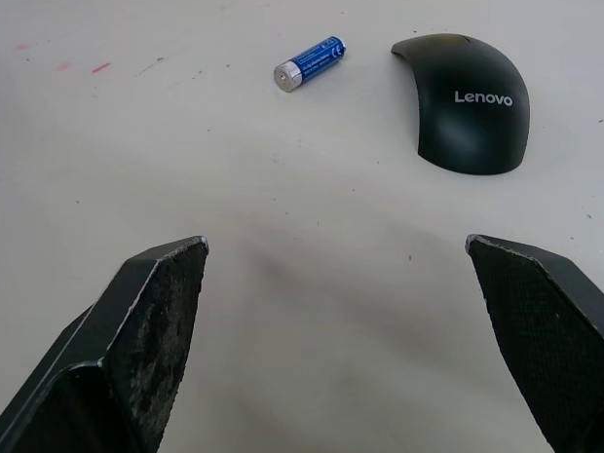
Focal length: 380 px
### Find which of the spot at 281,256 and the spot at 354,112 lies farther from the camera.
the spot at 354,112

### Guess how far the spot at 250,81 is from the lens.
~21 cm

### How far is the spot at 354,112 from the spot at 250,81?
~6 cm

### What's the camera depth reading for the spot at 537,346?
~7 cm

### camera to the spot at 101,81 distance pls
~21 cm

